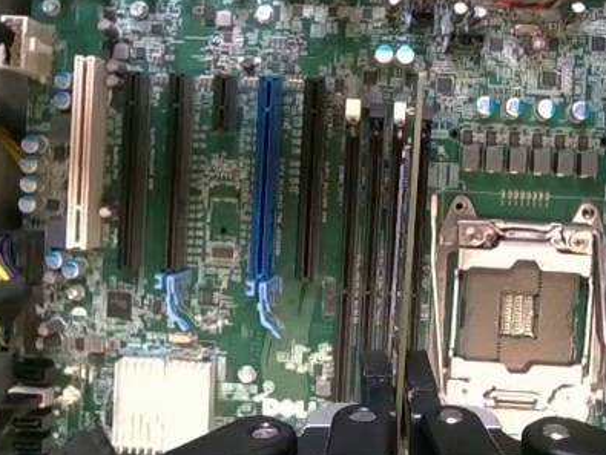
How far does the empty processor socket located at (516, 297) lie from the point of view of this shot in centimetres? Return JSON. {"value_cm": 26.4}
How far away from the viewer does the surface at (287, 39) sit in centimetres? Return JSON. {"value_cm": 27.2}
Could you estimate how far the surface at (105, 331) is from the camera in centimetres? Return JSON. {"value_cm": 29.1}
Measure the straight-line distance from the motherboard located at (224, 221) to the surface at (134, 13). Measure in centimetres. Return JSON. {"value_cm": 10.4}
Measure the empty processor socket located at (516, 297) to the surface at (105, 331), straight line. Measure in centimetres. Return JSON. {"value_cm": 18.9}
